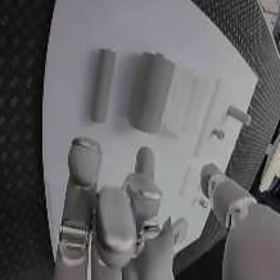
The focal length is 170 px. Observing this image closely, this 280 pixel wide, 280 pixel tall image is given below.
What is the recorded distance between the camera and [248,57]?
282mm

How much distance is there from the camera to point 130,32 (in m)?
0.16

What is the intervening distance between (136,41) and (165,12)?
41 mm

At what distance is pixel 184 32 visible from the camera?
187 millimetres

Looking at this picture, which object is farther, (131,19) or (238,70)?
(238,70)

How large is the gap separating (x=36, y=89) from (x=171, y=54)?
136 millimetres

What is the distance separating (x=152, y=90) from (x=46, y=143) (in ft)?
0.33

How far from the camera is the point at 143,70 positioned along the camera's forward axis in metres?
0.18

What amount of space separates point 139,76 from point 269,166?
1379 mm

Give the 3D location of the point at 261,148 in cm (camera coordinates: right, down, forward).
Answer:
(42.8, 0.4, 51.8)

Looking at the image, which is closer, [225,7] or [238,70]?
[225,7]

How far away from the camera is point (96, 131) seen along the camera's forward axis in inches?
6.75

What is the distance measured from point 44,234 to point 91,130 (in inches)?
4.29

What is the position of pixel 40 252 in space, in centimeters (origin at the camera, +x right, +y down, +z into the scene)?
(-12.4, 9.7, 17.2)

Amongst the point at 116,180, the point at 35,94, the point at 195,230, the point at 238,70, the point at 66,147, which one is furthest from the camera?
the point at 195,230

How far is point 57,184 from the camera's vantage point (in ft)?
0.53

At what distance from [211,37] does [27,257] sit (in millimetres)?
314

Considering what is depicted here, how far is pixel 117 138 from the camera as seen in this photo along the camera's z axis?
0.19m

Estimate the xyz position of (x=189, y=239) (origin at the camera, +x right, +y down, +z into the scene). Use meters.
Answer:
(0.125, 0.204, 0.397)

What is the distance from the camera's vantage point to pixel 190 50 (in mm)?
200

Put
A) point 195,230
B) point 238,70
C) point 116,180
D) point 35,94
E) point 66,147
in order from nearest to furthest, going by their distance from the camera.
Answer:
point 35,94 → point 66,147 → point 116,180 → point 238,70 → point 195,230

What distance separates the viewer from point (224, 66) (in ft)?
0.80
